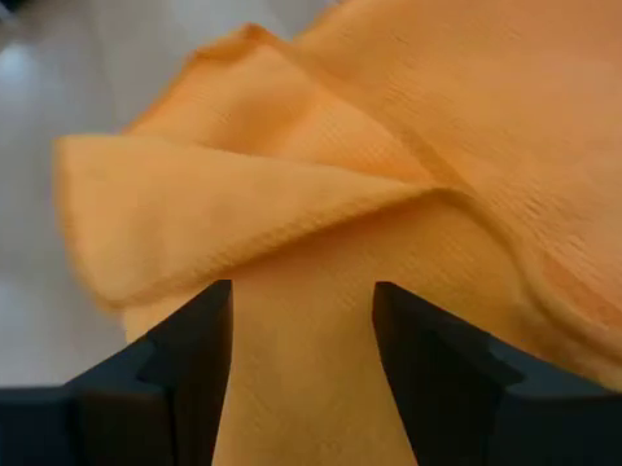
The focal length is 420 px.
1. Does the TCP fall short of the orange towel @ (434, 149) after 23mm along its heading? Answer yes or no.
yes
2. Move the jaws to point at the orange towel @ (434, 149): how far each way, in mm?
42mm right / 34mm up
